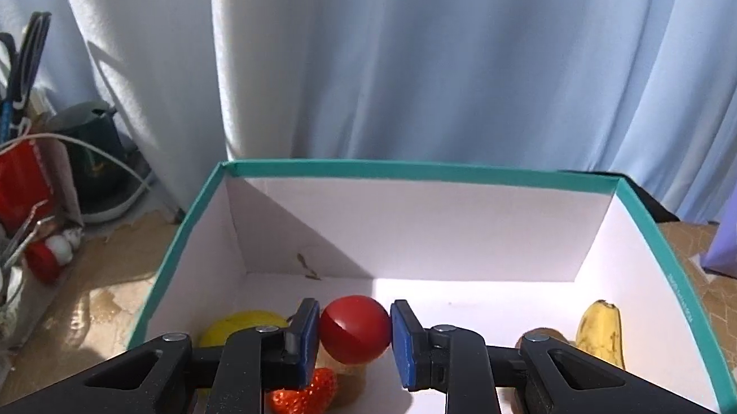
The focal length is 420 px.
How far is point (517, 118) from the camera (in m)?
0.441
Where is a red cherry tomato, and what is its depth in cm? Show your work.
Pixel: (355, 327)
Opposite edges: (353, 295), (356, 364)
Span in the image = √((356 - 353)² + (364 - 295)²) = 69 px
Physical span ≈ 2.4 cm
Distance = focal length × physical span / span in the image = 420 × 2.4 / 69 = 14.6 cm
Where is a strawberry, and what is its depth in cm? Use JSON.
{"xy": [295, 406], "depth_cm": 19.9}
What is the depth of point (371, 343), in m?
0.137
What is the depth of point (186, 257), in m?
0.226
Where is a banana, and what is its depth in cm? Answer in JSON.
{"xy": [600, 325], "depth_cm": 24.4}
